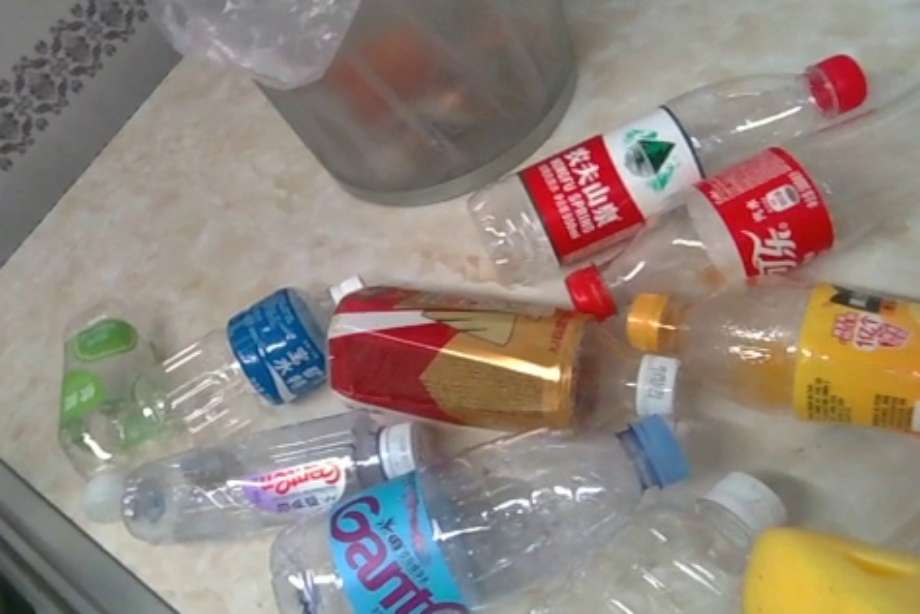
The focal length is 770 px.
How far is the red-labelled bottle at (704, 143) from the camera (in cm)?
41.6
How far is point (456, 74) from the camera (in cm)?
46.3
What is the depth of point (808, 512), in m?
0.336
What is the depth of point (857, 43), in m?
0.474
